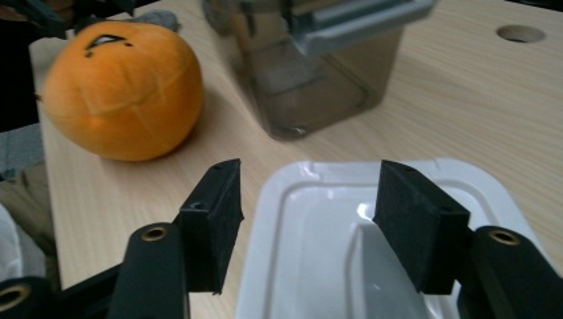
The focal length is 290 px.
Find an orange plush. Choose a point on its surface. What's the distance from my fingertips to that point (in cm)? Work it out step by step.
Where the fingertips would meet: pixel (304, 176), depth ≈ 11.2 cm
Orange plush: pixel (124, 89), depth ≈ 19.8 cm
Forward = object depth - fingertip depth = 19.8 - 11.2 = 8.6 cm
Right of the fingertips ≈ -11.7 cm
Down from the fingertips ≈ -5.5 cm
Distance = √(forward² + right² + down²) = √(8.6² + (-11.7)² + (-5.5)²) = 15.5 cm
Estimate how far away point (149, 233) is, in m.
0.067
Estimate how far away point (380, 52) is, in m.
0.230
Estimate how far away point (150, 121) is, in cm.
21.4
